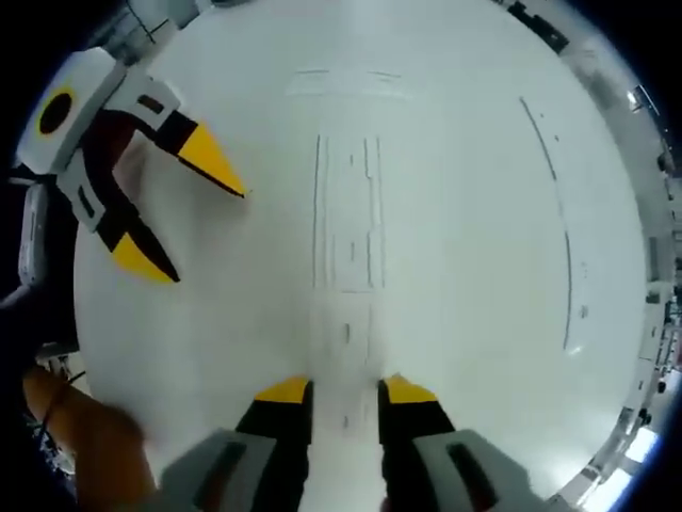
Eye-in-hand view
Point to a big white table, then give the depth in millimetres. Format: JSON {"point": [469, 213], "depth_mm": 128}
Check whether the surface at (x=465, y=149) lies at a greater depth than the surface at (x=213, y=147). Format: JSON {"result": true}
Pick the nearer of the surface at (x=194, y=264) and the surface at (x=418, y=387). Format: JSON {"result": "surface at (x=418, y=387)"}
